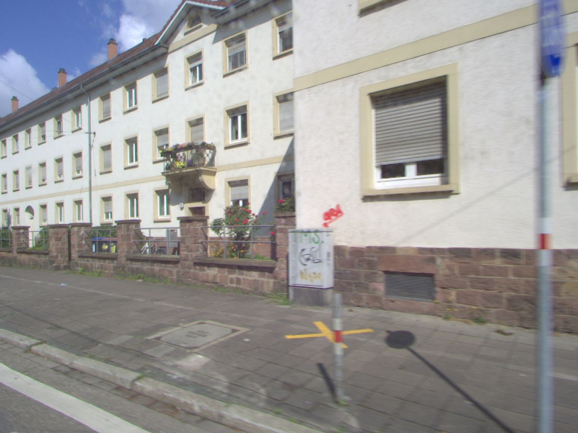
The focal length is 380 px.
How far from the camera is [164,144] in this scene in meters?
19.5

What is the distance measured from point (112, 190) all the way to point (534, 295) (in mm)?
21941

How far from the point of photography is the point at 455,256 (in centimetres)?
565

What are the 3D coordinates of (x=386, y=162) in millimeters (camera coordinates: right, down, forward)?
(1604, -856, 6469)

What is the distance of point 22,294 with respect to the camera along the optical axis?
847 centimetres

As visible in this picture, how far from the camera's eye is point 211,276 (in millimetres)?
8525

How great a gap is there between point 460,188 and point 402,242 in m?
1.15

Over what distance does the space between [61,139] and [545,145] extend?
2891 centimetres

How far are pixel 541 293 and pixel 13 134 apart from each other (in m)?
38.4

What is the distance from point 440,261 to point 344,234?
1.62 meters

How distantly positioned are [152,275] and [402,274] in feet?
21.4

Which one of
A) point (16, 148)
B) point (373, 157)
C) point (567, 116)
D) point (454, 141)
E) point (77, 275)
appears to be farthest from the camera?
point (16, 148)

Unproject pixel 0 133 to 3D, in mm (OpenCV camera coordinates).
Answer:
(-25839, -7156, 32987)

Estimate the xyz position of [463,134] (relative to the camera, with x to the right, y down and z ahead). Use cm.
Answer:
(250, -114, 570)

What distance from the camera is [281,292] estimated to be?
24.1 feet

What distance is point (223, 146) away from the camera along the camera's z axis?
55.2 feet

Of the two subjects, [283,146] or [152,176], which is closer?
[283,146]

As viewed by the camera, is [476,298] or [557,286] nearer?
[557,286]

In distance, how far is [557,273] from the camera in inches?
95.0

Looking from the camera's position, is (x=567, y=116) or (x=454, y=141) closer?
(x=567, y=116)

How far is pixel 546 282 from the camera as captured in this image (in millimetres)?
5034

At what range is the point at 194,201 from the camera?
18469 millimetres

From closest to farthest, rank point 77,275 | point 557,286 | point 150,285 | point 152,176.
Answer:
point 557,286
point 150,285
point 77,275
point 152,176
